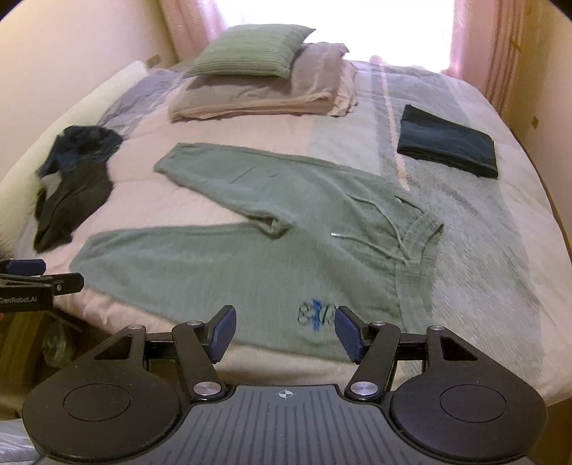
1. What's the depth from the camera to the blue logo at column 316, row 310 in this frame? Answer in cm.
43.2 cm
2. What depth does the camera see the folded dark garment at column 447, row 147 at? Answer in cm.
59.9 cm
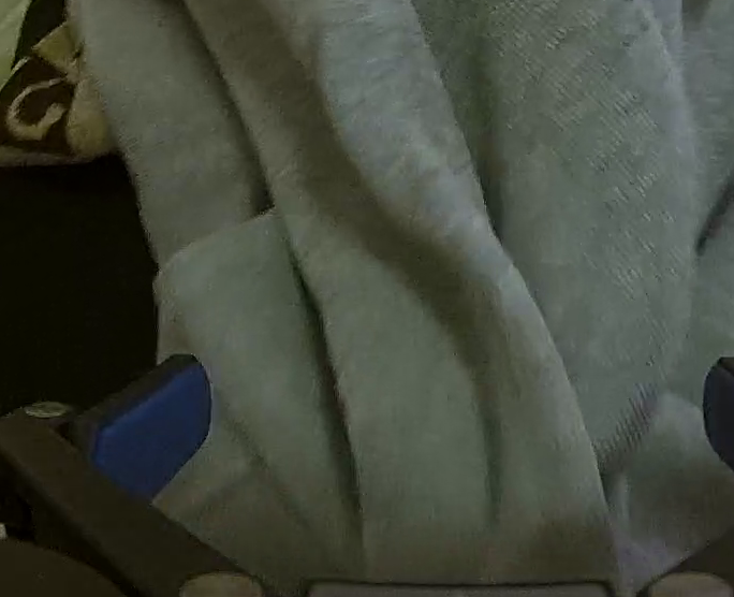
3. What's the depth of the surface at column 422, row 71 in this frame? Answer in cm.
16.8 cm
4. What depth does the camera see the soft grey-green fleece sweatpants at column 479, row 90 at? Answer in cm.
17.2 cm
